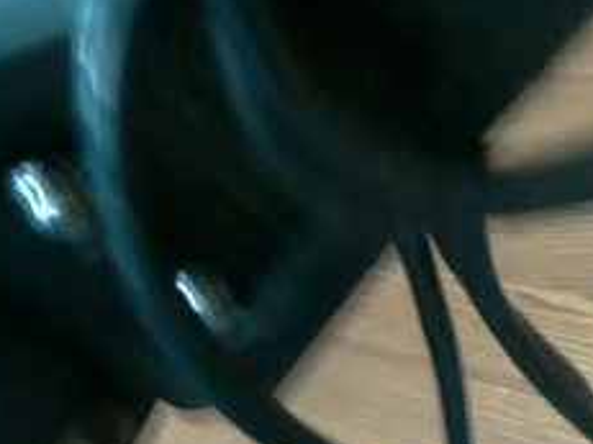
In three-dimensional space, how far apart are the point at (155, 370) and the point at (283, 370)?
[A] 3.5 in [B] 1.7 in [C] 7.3 in [D] 0.8 in
D
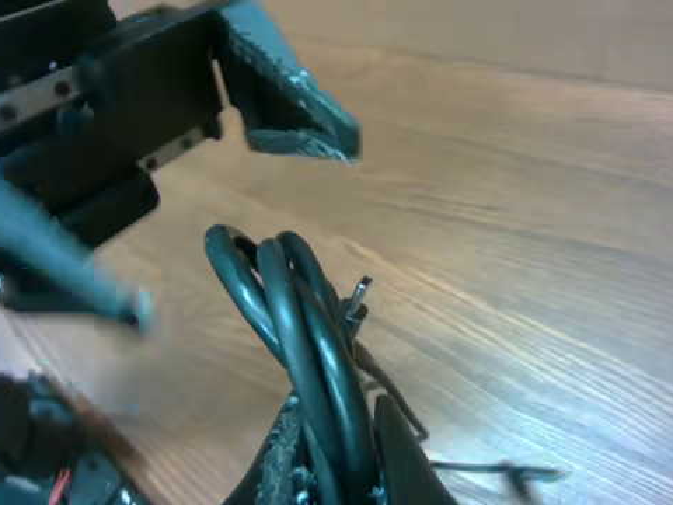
In three-dimensional space, how far apart are the point at (160, 86) and the point at (408, 417)?
[A] 1.8 in [B] 7.5 in [C] 15.0 in [D] 3.7 in
C
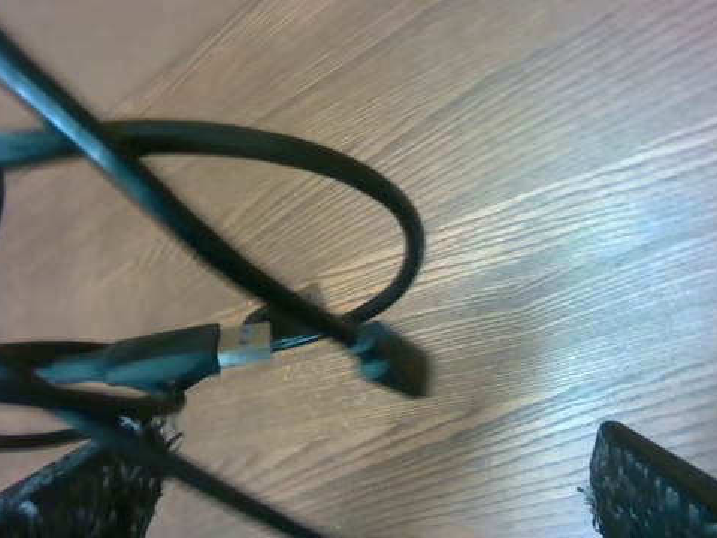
In three-dimensional space, how far apart are the point at (660, 208) and the point at (445, 33)?
[A] 5.7 in [B] 10.3 in [C] 3.2 in
B
